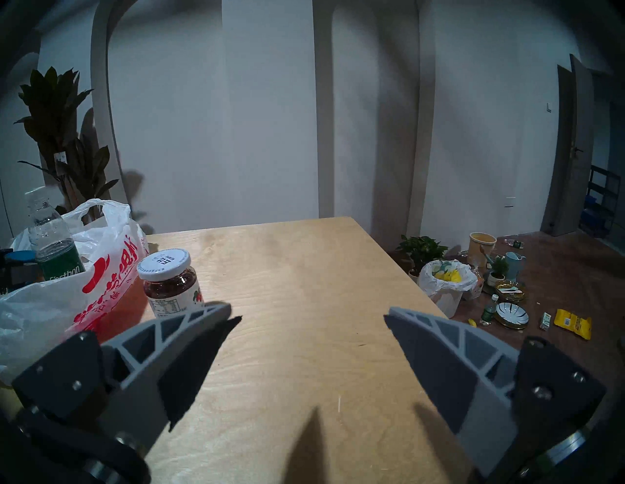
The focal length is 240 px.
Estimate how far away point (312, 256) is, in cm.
42.8
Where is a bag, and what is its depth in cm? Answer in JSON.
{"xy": [83, 301], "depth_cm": 22.6}
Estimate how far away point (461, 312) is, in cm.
132.8
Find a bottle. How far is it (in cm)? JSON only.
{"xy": [491, 308], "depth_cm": 125.7}
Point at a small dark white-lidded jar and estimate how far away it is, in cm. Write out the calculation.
Location: (168, 274)
Edge pixels: (144, 290), (195, 273)
Size in the image = sqrt((195 - 144)^2 + (290 - 273)^2) = 54 px
Actual size ≈ 5.6 cm
Distance from the camera = focal length * actual size / size in the image = 240 * 5.6 / 54 = 24.9 cm
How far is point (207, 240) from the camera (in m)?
0.510
